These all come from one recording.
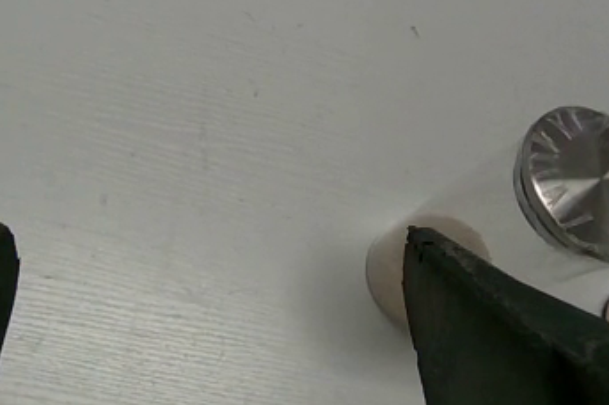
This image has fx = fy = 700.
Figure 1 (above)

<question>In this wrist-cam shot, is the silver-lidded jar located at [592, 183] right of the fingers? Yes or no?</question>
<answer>Yes</answer>
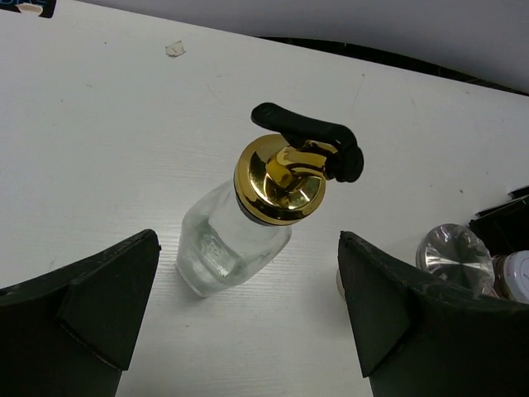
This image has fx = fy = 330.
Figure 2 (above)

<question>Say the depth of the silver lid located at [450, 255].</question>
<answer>261 mm</answer>
